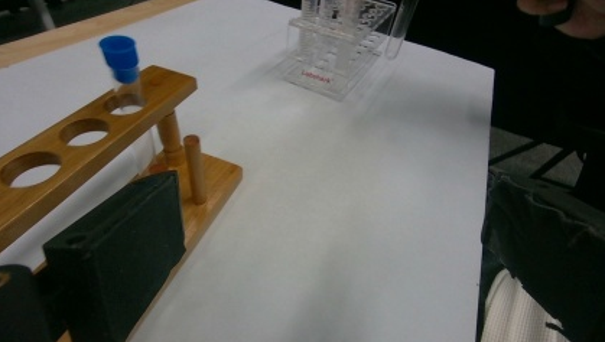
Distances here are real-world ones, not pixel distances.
point-to-point distance the spot at column 279, row 305–the spot at column 464, row 290 = 12.9 cm
estimated 3D distance, the spot at column 140, row 306 to the spot at column 380, row 181 = 24.0 cm
the spot at column 256, row 277 range from camera = 20.5 cm
depth of the spot at column 279, row 305 = 19.4 cm
